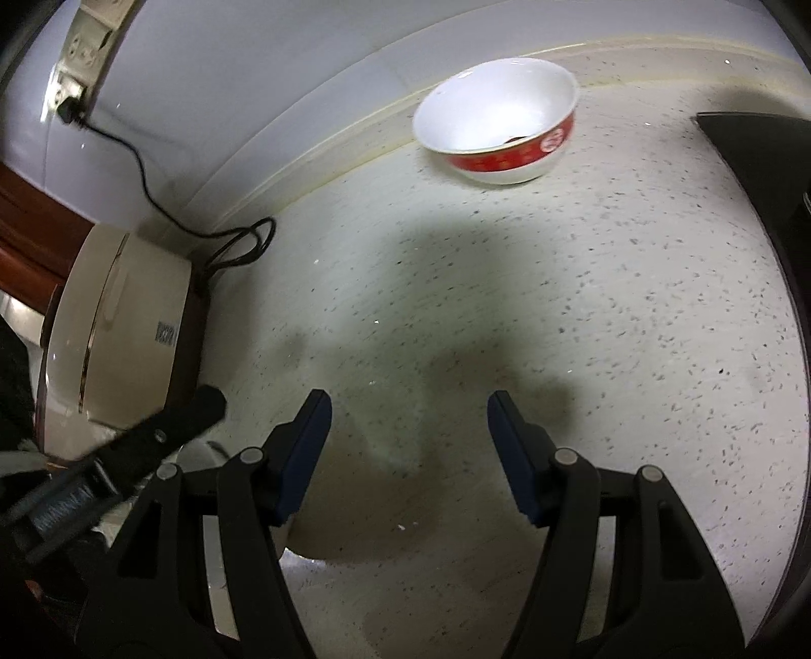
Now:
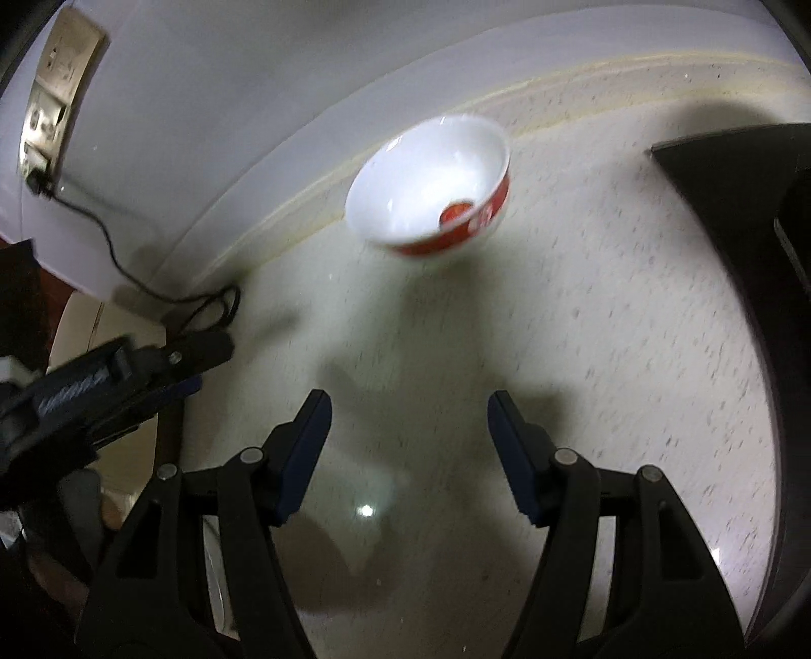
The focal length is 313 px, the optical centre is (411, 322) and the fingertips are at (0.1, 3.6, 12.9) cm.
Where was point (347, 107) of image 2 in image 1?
[414, 42]
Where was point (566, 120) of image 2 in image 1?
[618, 82]
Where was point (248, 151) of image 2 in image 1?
[305, 77]
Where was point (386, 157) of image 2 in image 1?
[456, 85]
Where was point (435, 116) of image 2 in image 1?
[504, 58]
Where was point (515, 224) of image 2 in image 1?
[573, 162]
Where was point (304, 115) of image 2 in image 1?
[369, 46]
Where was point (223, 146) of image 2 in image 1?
[279, 72]
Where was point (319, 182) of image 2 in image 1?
[375, 114]
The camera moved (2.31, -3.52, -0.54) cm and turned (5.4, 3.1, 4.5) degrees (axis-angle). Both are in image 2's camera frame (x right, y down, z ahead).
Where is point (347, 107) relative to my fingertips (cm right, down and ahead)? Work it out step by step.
In image 1: (414, 42)
Lens distortion: too large to triangulate
Depth by eye ≈ 19.5 cm
Right of the camera ≈ -4.9 cm
Down from the camera ≈ -16.5 cm
From the fingertips = (right, down, depth) − fingertips = (-4.9, -16.5, 19.5) − (0.1, 3.6, 12.9) = (-5.0, -20.1, 6.6) cm
If I closed now, would that point be between the fingertips? no
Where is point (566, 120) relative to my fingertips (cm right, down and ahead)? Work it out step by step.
In image 1: (618, 82)
Lens distortion: too large to triangulate
Depth by eye ≈ 19.5 cm
Right of the camera ≈ 12.9 cm
Down from the camera ≈ -16.7 cm
From the fingertips = (right, down, depth) − fingertips = (12.9, -16.7, 19.5) − (0.1, 3.6, 12.9) = (12.8, -20.3, 6.6) cm
If I closed now, would that point be between the fingertips? no
